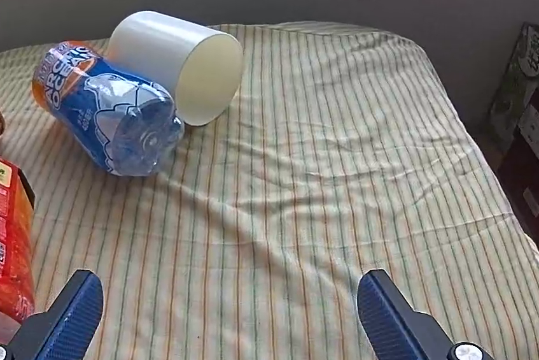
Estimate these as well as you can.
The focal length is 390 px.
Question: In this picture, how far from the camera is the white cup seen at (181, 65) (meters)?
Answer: Depth: 0.251 m.

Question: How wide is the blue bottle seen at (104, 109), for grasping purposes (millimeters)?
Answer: roughly 56 mm

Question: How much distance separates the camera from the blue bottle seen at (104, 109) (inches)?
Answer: About 8.7 in.

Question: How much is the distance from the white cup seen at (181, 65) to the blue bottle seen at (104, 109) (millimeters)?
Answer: Around 61 mm.

